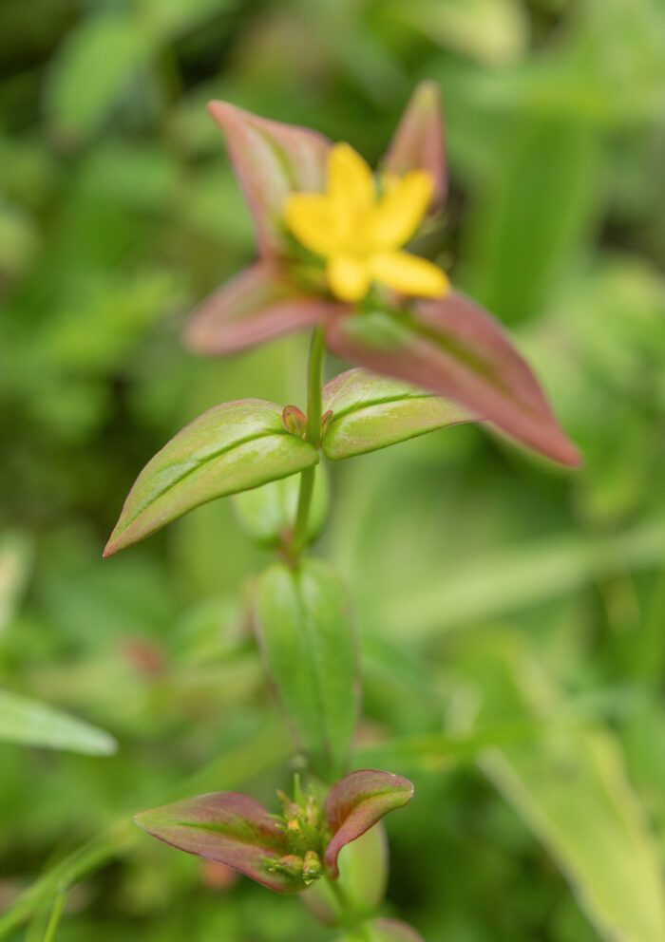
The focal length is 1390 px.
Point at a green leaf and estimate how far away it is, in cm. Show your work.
Position in the image: (311, 658)
Opposite edges: (294, 569), (335, 778)
Size in the image = sqrt((335 - 294)^2 + (778 - 569)^2) = 213 px
Real size: about 3.1 cm
Distance = focal length * real size / size in the image = 1390 * 3.1 / 213 = 20.2 cm
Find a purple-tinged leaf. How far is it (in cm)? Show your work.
Position in the image: (458, 366)
Opposite edges: (332, 318), (579, 457)
Size in the image = sqrt((579 - 332)^2 + (457 - 318)^2) = 283 px
Real size: about 3.5 cm
Distance = focal length * real size / size in the image = 1390 * 3.5 / 283 = 17.2 cm
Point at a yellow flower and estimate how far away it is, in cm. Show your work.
Position in the image: (366, 229)
Opposite edges: (328, 191), (440, 295)
Size in the image = sqrt((440 - 328)^2 + (295 - 191)^2) = 153 px
Real size: about 1.9 cm
Distance = focal length * real size / size in the image = 1390 * 1.9 / 153 = 17.3 cm
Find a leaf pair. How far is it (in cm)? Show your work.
Position in the image: (272, 446)
Opposite edges: (126, 500), (446, 401)
Size in the image = sqrt((446 - 126)^2 + (500 - 401)^2) = 335 px
Real size: about 4.4 cm
Distance = focal length * real size / size in the image = 1390 * 4.4 / 335 = 18.3 cm
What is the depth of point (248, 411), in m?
0.188
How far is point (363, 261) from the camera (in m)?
0.172
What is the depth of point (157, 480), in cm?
17.7
